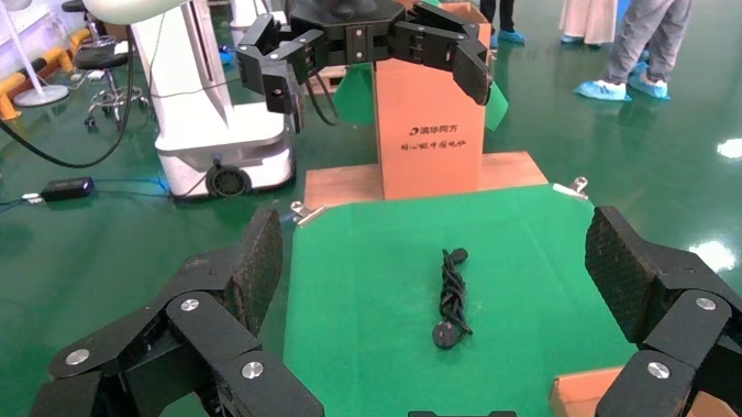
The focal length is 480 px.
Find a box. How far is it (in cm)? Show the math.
Pixel: (431, 119)
Edge pixels: (378, 131), (484, 123)
Span in pixels = √((484 - 378)² + (131 - 123)²) = 106 px
Actual span ≈ 39.9 cm
Distance from the camera = focal length × actual span / span in pixels = 480 × 39.9 / 106 = 180.7 cm
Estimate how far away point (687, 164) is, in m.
2.286
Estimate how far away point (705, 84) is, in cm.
304.5
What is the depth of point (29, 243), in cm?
202.2
